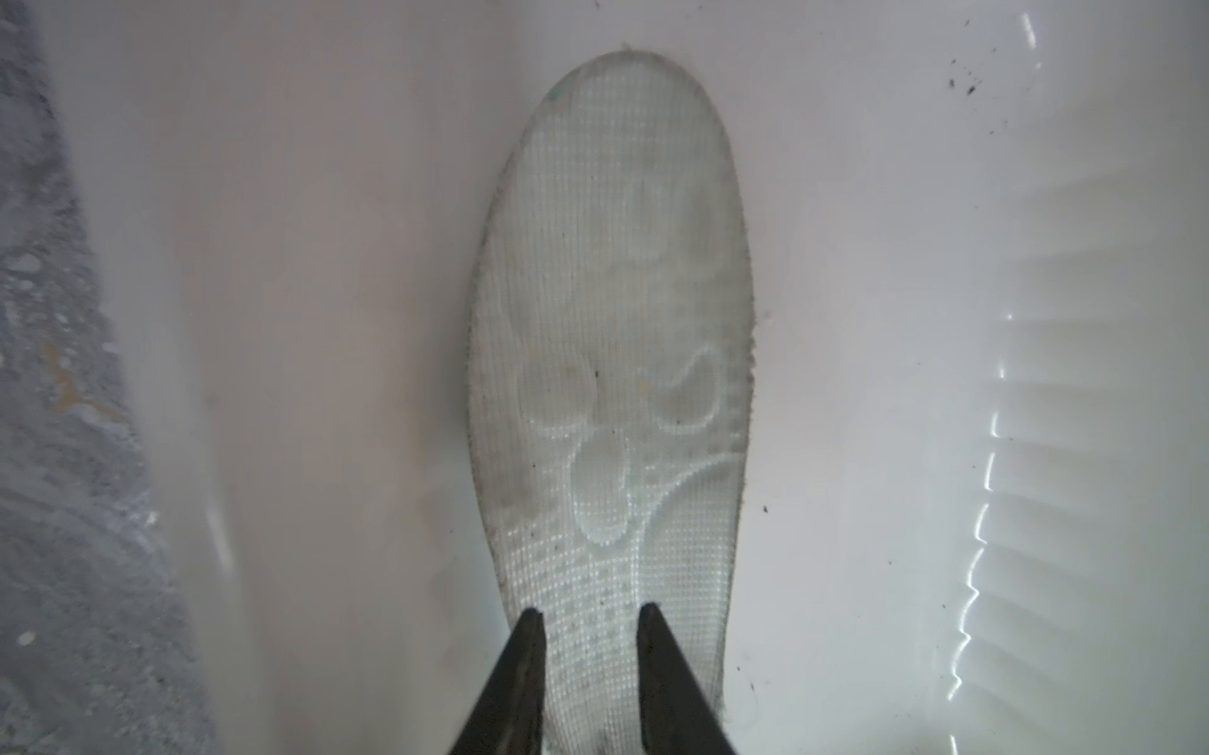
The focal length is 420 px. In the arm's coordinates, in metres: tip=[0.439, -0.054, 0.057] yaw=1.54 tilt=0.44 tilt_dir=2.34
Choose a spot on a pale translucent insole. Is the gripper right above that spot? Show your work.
Pale translucent insole: pixel (611, 318)
Going straight down, the gripper lands at: (561, 553)
Gap right in the picture ≈ 0.014 m
Gap up in the picture ≈ 0.063 m
Picture right, in the arm's axes = (cos(yaw), sin(yaw)) = (cos(1.54), sin(1.54)) = (0.031, 1.000)
Picture up, in the arm's axes = (-sin(yaw), cos(yaw)) = (-1.000, 0.031)
Move = gap right * picture right + gap up * picture up = 0.014 * (0.031, 1.000) + 0.063 * (-1.000, 0.031) = (-0.063, 0.016) m
New position = tip + move = (0.439, -0.054) + (-0.063, 0.016) = (0.376, -0.038) m
Length of the move = sqrt((-0.063)^2 + 0.016^2) = 0.065 m
Lined up (within 0.02 m)? 0.065 >= 0.02, so no
